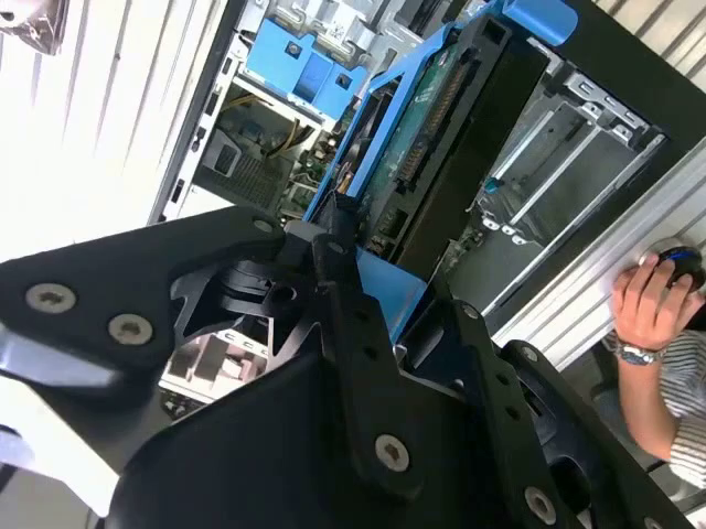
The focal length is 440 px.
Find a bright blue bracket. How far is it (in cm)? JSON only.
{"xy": [285, 60], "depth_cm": 32.2}
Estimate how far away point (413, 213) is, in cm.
12.7
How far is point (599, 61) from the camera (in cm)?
31.1
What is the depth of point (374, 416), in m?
0.068
